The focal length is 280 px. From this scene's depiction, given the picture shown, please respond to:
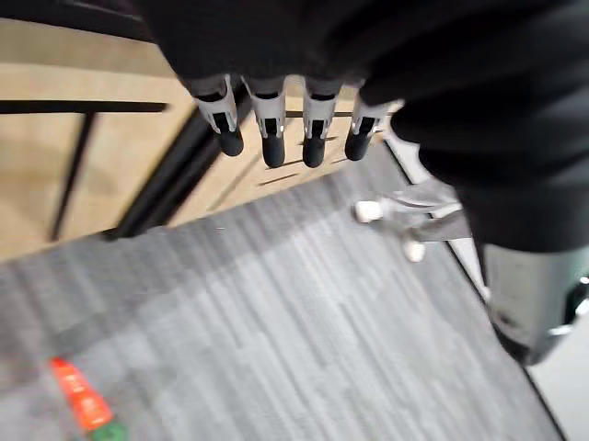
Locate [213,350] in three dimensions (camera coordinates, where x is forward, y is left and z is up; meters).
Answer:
(0.866, 0.277, -0.378)

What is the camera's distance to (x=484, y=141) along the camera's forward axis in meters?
0.081

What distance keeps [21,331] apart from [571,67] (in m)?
0.926

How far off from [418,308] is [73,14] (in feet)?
5.469

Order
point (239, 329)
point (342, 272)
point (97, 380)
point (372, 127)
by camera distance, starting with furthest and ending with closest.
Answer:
point (342, 272), point (239, 329), point (97, 380), point (372, 127)

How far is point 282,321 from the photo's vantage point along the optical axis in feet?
3.426

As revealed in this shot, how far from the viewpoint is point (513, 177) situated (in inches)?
3.39

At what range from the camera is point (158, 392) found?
2.439 ft

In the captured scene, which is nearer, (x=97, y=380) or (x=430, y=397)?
(x=97, y=380)

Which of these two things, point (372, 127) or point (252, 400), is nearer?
point (372, 127)

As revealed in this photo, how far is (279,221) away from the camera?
3.904 feet

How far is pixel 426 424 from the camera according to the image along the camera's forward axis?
1.284 m

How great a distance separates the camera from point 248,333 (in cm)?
95.0

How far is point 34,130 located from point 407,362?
151.2 centimetres

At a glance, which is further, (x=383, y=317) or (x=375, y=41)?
(x=383, y=317)

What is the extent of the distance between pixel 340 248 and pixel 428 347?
0.723 metres

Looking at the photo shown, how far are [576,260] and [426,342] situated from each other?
5.212 feet

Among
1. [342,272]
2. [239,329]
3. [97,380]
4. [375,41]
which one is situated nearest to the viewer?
[375,41]

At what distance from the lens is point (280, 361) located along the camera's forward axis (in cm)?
98.4

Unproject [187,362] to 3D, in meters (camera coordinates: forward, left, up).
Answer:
(0.811, 0.334, -0.388)

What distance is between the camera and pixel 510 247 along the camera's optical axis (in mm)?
110

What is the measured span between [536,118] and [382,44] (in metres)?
0.043

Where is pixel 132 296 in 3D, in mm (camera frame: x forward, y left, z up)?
(784, 476, -189)
